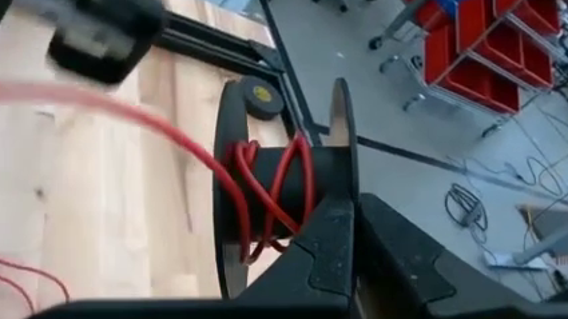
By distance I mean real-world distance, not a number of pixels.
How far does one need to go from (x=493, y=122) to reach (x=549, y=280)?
1.691m

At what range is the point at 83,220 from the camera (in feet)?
1.320

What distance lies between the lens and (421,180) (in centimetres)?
255.1

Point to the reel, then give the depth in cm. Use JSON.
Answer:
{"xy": [285, 192], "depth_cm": 11.8}

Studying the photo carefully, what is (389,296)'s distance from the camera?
74mm

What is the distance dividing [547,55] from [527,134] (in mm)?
1309

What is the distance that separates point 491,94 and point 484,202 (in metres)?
0.970

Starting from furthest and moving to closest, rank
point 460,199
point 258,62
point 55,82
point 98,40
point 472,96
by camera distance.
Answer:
1. point 472,96
2. point 460,199
3. point 258,62
4. point 55,82
5. point 98,40

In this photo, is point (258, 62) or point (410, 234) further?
point (258, 62)

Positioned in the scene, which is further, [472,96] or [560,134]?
[560,134]

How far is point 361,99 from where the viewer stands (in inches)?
109.63

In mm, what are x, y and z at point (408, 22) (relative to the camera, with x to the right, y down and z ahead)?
(1076, -1190, 3603)

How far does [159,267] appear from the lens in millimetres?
415

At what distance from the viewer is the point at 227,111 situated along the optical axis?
125mm

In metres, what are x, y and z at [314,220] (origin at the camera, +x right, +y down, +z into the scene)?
(0.006, 0.012, 0.085)

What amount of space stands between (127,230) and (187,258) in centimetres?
6.3

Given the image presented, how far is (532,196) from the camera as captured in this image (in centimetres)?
349.2

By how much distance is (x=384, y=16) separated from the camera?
415.7 centimetres
